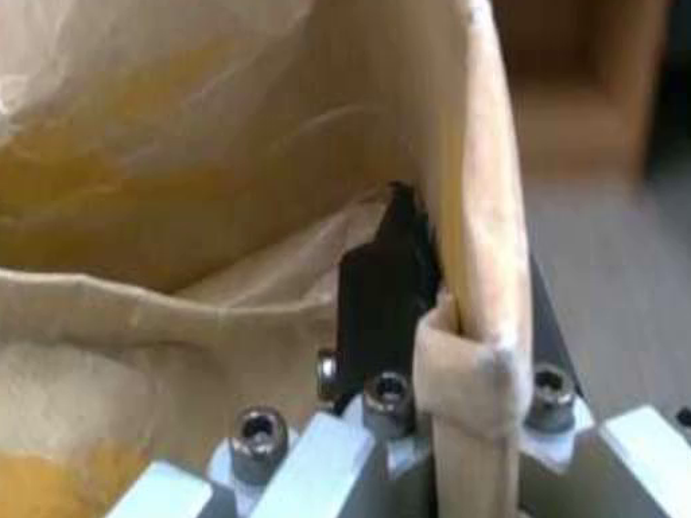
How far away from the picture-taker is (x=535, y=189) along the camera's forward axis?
1.011 m

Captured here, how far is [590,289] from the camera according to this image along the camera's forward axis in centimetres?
86.1

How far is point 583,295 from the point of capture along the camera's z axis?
0.852 m

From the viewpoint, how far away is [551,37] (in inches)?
45.18

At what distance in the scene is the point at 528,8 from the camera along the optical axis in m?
1.129

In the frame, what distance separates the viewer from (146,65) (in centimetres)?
20.1

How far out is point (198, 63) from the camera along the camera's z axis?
7.79 inches

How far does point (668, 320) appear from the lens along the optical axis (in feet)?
2.668

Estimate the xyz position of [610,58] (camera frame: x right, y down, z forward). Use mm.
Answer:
(418, -237, 1019)

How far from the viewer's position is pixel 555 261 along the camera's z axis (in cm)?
90.1
